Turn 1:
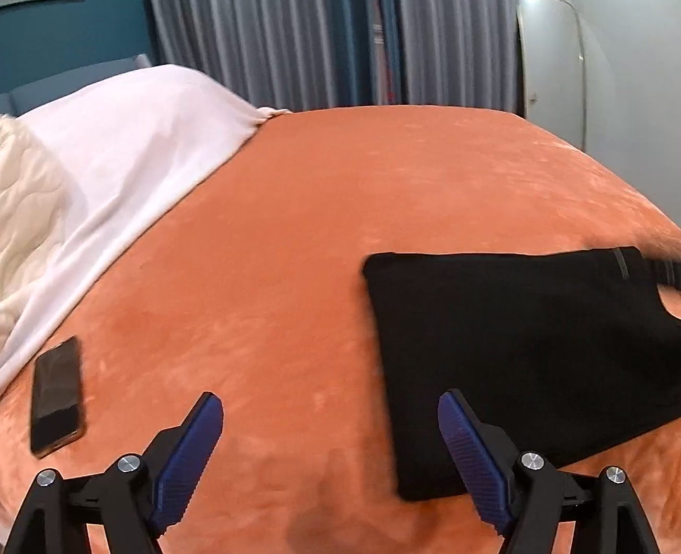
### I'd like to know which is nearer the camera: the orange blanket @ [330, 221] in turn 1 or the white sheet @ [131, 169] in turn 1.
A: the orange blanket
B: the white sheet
A

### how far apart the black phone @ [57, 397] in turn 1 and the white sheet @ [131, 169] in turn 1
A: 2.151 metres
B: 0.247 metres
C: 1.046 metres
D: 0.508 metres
D

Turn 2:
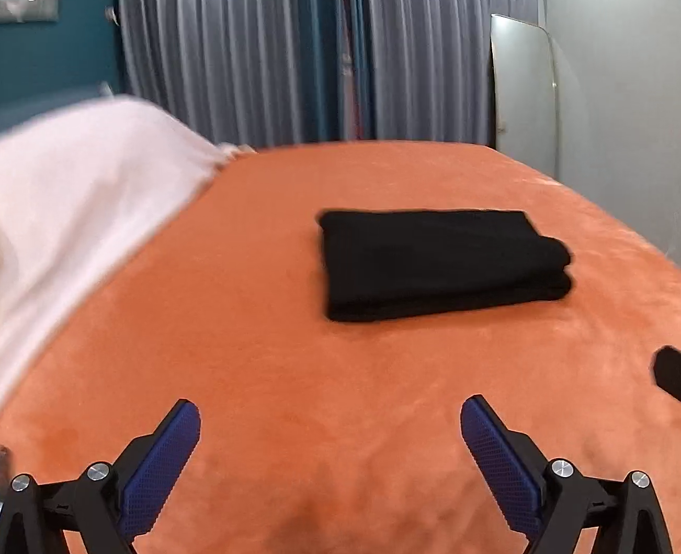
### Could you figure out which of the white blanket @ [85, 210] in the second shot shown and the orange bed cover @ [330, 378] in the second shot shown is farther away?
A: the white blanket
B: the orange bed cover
A

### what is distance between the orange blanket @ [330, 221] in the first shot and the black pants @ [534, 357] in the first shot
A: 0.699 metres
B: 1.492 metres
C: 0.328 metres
C

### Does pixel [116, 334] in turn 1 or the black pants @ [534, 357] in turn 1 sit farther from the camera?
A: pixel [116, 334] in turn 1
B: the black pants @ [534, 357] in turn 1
A

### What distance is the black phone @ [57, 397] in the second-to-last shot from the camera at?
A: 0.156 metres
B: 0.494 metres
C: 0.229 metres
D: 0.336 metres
C

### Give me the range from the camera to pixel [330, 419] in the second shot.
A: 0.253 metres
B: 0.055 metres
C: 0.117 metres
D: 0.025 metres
A

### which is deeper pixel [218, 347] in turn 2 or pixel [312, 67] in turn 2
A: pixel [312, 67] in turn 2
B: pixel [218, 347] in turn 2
A

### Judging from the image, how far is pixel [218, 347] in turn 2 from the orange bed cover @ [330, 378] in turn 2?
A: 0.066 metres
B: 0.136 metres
B

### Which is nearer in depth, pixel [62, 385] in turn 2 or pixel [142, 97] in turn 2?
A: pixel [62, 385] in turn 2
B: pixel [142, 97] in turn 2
A

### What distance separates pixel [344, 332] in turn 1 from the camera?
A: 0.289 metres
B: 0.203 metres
A

